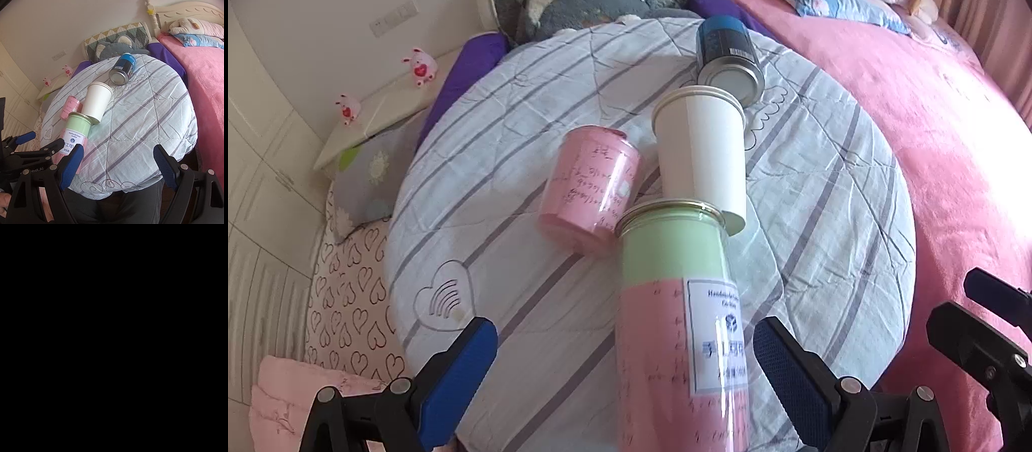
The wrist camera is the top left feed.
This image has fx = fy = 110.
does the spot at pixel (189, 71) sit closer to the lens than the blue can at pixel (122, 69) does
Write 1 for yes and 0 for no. 0
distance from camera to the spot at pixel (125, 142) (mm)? 210 mm
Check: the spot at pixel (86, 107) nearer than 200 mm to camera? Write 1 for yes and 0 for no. 0
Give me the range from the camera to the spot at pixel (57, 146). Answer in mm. 149 mm
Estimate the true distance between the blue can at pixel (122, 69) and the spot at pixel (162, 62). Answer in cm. 18.3 cm
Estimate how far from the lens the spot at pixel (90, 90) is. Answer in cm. 27.0 cm
